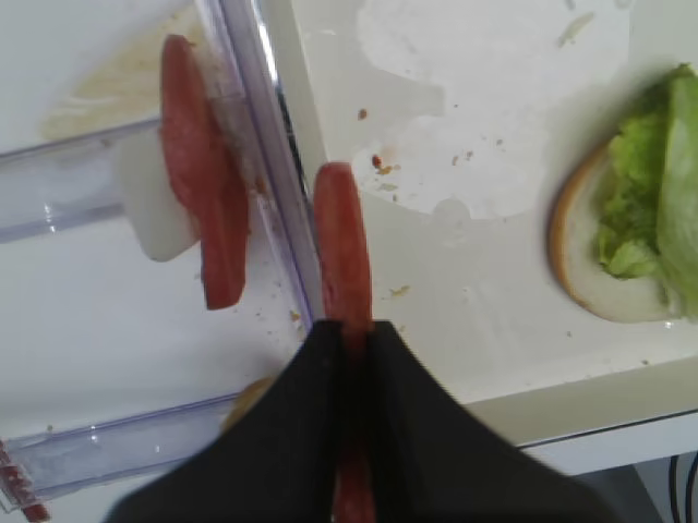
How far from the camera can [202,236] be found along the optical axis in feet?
0.57

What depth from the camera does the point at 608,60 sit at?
202 millimetres

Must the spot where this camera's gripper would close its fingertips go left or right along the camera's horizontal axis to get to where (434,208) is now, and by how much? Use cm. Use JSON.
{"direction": "right", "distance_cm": 3.4}

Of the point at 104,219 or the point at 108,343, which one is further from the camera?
the point at 108,343

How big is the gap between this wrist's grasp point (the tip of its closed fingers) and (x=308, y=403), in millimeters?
40

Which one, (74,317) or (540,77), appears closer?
(540,77)

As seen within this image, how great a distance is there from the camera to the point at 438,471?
0.203 feet

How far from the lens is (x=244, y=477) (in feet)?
0.20

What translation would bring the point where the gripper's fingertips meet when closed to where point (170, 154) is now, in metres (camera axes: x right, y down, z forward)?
(-0.055, -0.053, 0.041)

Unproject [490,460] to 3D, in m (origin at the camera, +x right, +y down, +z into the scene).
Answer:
(0.017, 0.027, 0.065)

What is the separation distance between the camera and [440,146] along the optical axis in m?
0.21

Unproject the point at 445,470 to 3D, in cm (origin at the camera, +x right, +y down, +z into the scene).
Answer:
(1.1, 2.7, 6.2)

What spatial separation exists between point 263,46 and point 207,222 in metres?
0.07

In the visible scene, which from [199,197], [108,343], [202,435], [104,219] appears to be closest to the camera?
[199,197]

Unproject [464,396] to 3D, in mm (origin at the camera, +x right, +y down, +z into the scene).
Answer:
(56, 79, 266)

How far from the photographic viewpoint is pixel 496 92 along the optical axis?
20.5cm

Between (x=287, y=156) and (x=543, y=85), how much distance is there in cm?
10.2

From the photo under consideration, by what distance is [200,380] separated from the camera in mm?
254

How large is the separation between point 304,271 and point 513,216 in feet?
0.30

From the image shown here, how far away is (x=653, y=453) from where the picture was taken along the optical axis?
28.9 cm

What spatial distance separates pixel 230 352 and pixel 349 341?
0.508 ft

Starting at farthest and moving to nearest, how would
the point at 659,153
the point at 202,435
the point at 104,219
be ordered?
the point at 202,435
the point at 104,219
the point at 659,153

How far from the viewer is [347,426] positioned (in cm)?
10.7

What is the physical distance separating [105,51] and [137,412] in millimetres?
166

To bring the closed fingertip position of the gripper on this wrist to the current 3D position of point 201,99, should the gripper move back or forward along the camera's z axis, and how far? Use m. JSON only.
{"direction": "forward", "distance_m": 0.051}

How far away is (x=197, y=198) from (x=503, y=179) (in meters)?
0.12
